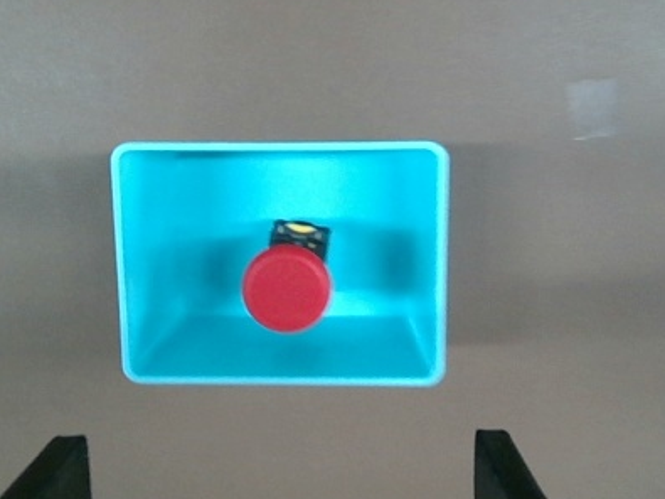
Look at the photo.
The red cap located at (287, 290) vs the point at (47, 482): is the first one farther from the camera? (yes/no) yes
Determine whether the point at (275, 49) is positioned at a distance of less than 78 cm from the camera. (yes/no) yes
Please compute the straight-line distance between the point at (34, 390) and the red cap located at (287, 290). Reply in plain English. Straight-line distance, the point at (34, 390) to the red cap located at (287, 290): 0.189 m.
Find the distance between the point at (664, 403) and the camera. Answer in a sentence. The camera is separated from the point at (664, 403) by 0.368 m.
